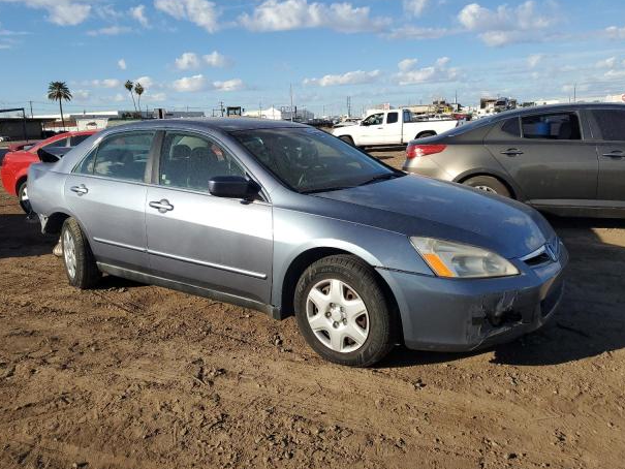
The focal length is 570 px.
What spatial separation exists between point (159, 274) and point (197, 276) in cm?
44

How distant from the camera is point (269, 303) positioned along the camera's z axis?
12.4 ft

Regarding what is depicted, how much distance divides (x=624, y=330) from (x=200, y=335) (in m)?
2.98

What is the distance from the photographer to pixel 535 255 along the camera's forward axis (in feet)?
11.4

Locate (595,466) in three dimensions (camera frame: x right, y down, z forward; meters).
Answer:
(1.27, 1.04, 2.56)

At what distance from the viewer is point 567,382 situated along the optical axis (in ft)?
10.8

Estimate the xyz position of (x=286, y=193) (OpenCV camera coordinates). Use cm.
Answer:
(-17, -27, 375)

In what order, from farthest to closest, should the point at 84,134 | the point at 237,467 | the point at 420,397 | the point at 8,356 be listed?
the point at 84,134 > the point at 8,356 > the point at 420,397 > the point at 237,467

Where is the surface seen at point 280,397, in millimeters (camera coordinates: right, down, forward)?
(-182, 921, 3202)

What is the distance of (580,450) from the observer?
267cm

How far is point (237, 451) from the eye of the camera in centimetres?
269

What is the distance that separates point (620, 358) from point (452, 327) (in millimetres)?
1232

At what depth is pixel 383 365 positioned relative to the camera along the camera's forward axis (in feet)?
11.6

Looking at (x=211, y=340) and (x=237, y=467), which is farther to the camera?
(x=211, y=340)

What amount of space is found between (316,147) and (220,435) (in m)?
2.53

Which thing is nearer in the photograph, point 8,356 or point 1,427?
point 1,427

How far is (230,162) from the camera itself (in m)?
4.07

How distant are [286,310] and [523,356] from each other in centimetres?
155

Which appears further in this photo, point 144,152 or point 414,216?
point 144,152

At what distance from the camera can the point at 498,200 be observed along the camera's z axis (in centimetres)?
414

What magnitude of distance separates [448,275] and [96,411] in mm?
2068

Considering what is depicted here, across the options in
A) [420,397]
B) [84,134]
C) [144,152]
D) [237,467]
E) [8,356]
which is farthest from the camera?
[84,134]

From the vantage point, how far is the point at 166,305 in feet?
15.6
